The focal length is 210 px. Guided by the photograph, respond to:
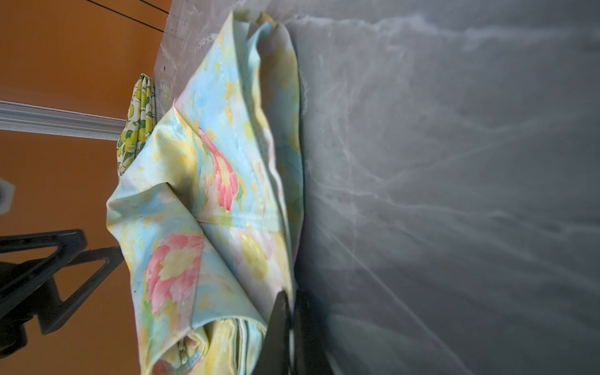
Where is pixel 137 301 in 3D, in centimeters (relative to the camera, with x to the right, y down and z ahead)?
(-9.0, 6.5, 12.2)

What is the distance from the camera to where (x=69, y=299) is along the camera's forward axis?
197 millimetres

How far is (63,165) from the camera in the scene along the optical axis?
0.497 metres

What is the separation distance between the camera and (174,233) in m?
0.138

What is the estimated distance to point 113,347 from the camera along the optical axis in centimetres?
45.9

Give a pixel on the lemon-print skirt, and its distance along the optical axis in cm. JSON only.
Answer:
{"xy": [136, 130], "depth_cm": 34.5}

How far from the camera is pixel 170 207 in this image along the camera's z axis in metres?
0.163

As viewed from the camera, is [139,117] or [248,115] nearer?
[248,115]

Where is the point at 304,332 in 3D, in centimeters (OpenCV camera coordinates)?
(0.4, 4.6, 6.9)

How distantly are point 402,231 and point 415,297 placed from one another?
0.73 inches

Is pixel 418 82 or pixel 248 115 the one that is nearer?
pixel 418 82

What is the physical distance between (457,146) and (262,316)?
10.1 centimetres

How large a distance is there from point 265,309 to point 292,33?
0.415ft

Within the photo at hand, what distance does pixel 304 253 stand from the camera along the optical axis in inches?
3.83

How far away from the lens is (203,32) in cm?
19.4

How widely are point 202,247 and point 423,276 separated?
11.4 cm

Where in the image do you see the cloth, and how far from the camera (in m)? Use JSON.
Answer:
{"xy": [211, 194], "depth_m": 0.141}

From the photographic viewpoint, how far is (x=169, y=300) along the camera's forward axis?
4.14 inches

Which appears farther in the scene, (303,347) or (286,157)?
(286,157)
